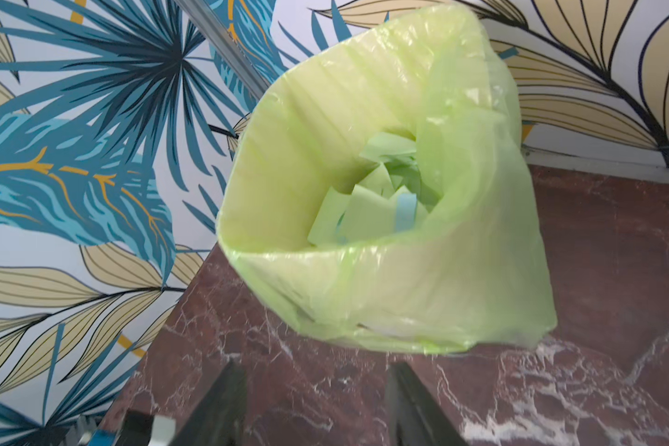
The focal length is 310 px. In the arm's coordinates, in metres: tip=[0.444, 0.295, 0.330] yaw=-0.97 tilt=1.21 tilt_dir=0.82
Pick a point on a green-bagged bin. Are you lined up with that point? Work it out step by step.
Green-bagged bin: at (444, 286)
Going straight down, the gripper lands at: (473, 445)
Offset right in the picture: about 0.033 m, after correcting for the viewing angle (in raw pixels, the point is left of the landing spot)
Offset up in the picture: about 0.052 m
Picture right, in the arm's axes = (cos(yaw), sin(yaw)) = (cos(-0.97), sin(-0.97)) = (0.565, -0.825)
Picture up, in the arm's axes = (-sin(yaw), cos(yaw)) = (0.825, 0.565)
Move = offset right * picture right + offset up * picture up = 0.033 * (0.565, -0.825) + 0.052 * (0.825, 0.565) = (0.062, 0.002) m
New position = tip + move = (0.444, 0.295) + (0.062, 0.002) = (0.506, 0.297) m
Length of the move = sqrt(0.062^2 + 0.002^2) = 0.062 m
Lined up (within 0.02 m)? 0.062 >= 0.02, so no
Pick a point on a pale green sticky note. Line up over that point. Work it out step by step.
Pale green sticky note: at (323, 236)
Going straight down, the gripper lands at: (473, 445)
Offset right in the picture: about -0.085 m
Offset up in the picture: about 0.166 m
Picture right, in the arm's axes = (cos(yaw), sin(yaw)) = (cos(-0.97), sin(-0.97)) = (0.565, -0.825)
Picture up, in the arm's axes = (-sin(yaw), cos(yaw)) = (0.825, 0.565)
Move = offset right * picture right + offset up * picture up = -0.085 * (0.565, -0.825) + 0.166 * (0.825, 0.565) = (0.089, 0.164) m
New position = tip + move = (0.444, 0.295) + (0.089, 0.164) = (0.533, 0.459) m
Length of the move = sqrt(0.089^2 + 0.164^2) = 0.187 m
Lined up already (within 0.02 m)? 0.187 >= 0.02, so no
